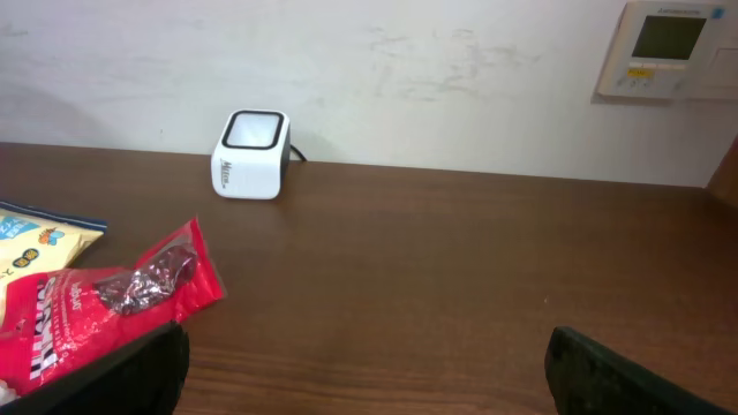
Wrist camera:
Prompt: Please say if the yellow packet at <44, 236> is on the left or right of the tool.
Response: left

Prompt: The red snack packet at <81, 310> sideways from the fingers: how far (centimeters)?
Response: left by 20.9 cm

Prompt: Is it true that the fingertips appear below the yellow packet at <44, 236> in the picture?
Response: yes

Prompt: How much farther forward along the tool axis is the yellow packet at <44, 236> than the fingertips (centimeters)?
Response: 22.1 cm

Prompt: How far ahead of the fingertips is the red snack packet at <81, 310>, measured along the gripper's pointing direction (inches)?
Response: 5.6 in

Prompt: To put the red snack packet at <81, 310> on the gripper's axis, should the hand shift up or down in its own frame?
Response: down

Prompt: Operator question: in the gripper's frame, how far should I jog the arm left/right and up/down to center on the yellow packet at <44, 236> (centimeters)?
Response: left by 29.4 cm and down by 9.4 cm

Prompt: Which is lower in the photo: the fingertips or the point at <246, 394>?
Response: the point at <246, 394>

